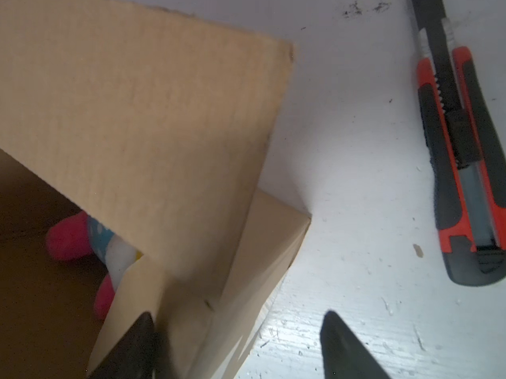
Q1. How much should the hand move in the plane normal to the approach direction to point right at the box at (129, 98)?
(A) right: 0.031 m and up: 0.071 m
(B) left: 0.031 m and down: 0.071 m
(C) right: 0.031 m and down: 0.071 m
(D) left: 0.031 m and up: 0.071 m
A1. D

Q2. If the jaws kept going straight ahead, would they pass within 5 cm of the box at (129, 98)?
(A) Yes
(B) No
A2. B

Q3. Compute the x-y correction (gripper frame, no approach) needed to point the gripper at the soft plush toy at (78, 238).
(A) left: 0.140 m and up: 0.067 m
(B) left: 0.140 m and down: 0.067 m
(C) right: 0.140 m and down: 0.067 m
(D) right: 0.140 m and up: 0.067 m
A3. B

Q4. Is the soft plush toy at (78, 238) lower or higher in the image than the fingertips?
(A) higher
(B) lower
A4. A

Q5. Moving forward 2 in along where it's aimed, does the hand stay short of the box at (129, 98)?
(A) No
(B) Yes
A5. A

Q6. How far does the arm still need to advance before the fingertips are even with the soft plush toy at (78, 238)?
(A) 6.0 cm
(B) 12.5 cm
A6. B

